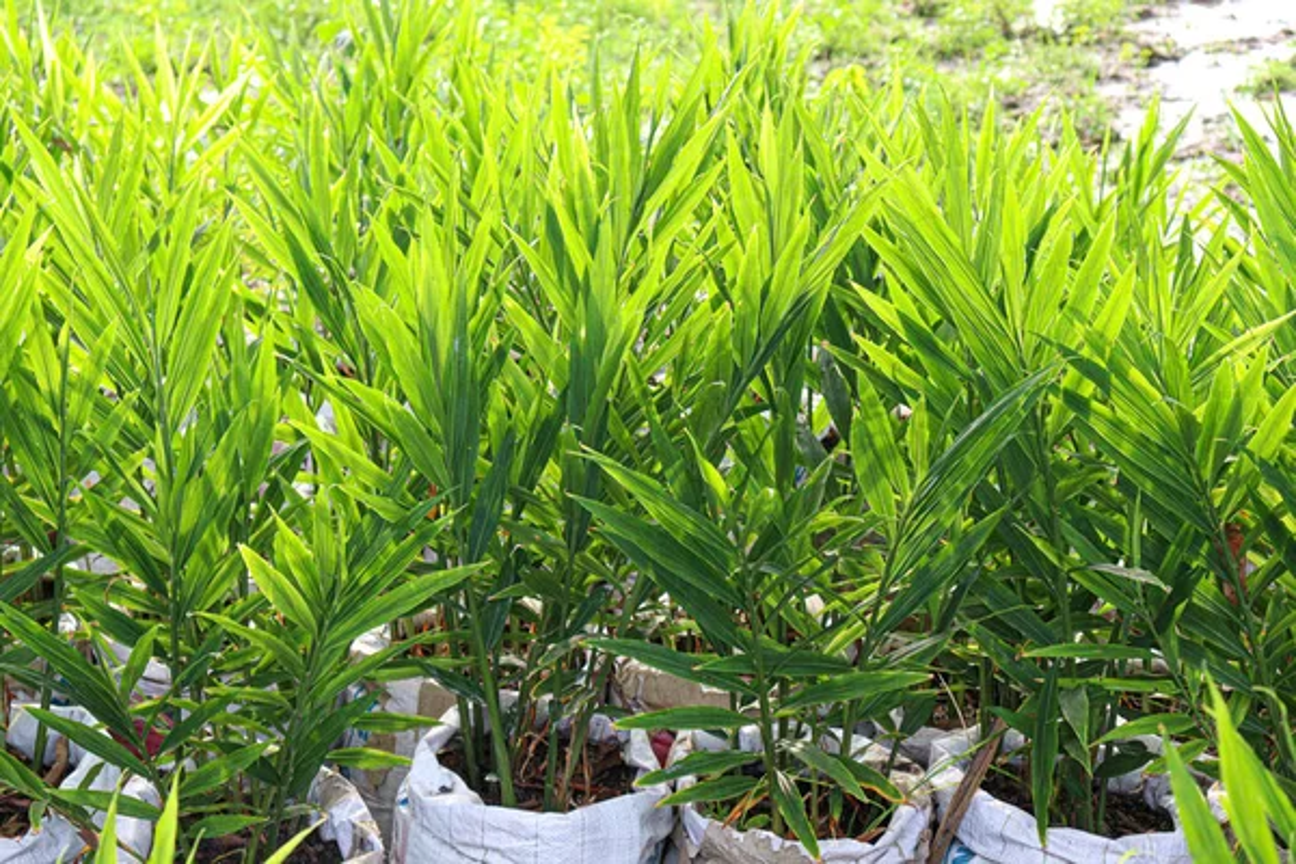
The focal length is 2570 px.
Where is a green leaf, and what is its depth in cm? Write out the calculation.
Location: (1044, 750)
Endpoints: (1040, 841), (1050, 668)
Span in pixels = √((1050 - 1040)² + (841 - 668)²) = 173 px
Physical span ≈ 20.7 cm
Depth = focal length · physical span / span in pixels = 2570 · 20.7 / 173 = 307.5 cm
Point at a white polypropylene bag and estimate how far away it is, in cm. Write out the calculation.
Location: (394, 741)
Endpoints: (383, 834), (385, 633)
Span in pixels = √((385 - 383)² + (834 - 633)²) = 201 px
Physical span ≈ 29.4 cm
Depth = focal length · physical span / span in pixels = 2570 · 29.4 / 201 = 375.9 cm
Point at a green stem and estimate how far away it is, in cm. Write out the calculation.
Location: (491, 705)
Endpoints: (469, 588), (510, 806)
Span in pixels = √((510 - 469)² + (806 - 588)²) = 222 px
Physical span ≈ 28.3 cm
Depth = focal length · physical span / span in pixels = 2570 · 28.3 / 222 = 327.6 cm
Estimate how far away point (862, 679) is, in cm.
305.7
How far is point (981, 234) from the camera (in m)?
3.202
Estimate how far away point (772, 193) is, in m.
3.179
